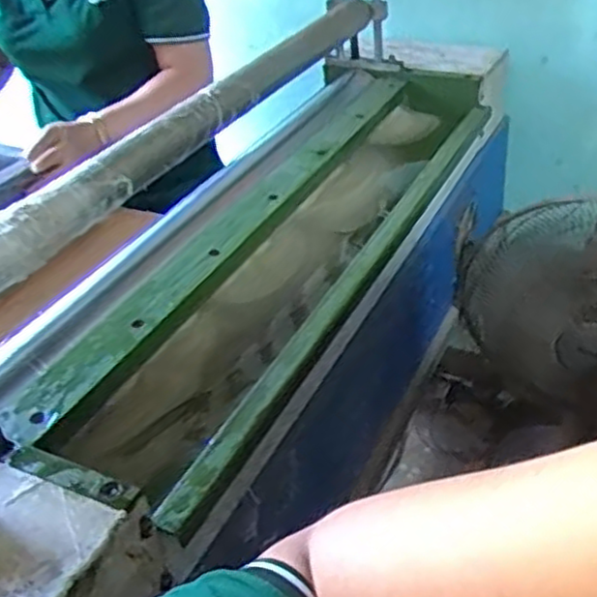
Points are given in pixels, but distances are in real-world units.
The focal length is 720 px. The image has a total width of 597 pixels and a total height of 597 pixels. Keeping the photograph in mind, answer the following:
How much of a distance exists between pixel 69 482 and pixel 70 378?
0.452 ft

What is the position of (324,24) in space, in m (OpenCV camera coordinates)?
(0.037, -0.394, 1.009)

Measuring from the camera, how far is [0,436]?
0.578m

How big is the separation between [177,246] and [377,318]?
258 millimetres

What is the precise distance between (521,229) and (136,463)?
73.1 centimetres

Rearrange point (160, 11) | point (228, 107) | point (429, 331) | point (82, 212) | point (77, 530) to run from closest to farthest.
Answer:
point (77, 530) < point (82, 212) < point (228, 107) < point (429, 331) < point (160, 11)

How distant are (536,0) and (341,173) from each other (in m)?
0.519

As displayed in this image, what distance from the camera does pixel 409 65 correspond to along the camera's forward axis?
3.796 ft

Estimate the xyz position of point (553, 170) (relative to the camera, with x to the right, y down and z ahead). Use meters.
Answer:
(0.495, -0.248, 1.345)

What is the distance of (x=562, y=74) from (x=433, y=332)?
548 mm

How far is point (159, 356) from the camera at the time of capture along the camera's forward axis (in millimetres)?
733

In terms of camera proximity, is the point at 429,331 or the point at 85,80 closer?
the point at 429,331

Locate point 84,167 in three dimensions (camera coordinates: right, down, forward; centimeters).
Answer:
(-20.6, -12.7, 70.5)

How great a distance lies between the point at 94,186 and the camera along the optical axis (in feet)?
2.227

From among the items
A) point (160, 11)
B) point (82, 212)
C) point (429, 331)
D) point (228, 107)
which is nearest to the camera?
point (82, 212)

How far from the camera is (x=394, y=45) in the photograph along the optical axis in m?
1.301

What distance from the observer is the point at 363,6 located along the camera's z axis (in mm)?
1102

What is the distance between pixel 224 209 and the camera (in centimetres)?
88.7

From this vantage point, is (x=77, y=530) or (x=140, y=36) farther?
(x=140, y=36)

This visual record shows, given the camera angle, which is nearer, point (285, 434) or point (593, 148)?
point (285, 434)

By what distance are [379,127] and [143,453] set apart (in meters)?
0.674

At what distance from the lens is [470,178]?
3.816 ft

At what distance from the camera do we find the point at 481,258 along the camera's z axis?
3.812ft
